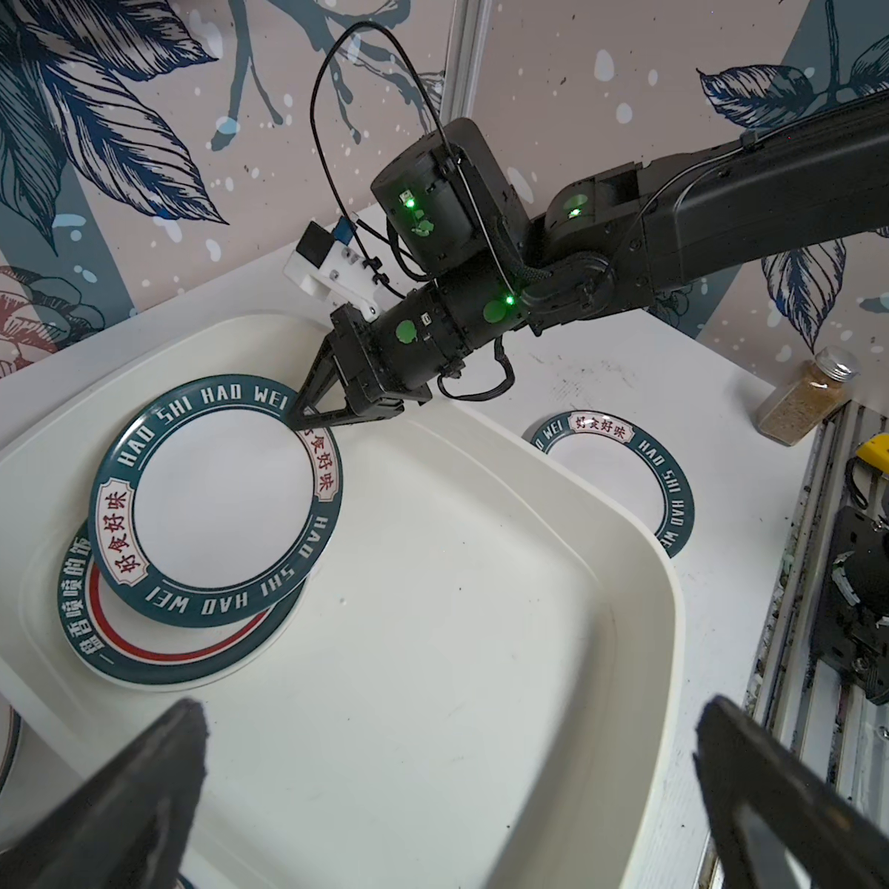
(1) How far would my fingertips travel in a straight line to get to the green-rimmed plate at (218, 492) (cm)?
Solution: 35.2
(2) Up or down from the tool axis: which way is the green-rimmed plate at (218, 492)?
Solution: down
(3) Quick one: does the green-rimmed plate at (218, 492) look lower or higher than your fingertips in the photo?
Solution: higher
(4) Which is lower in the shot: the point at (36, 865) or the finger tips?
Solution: the point at (36, 865)
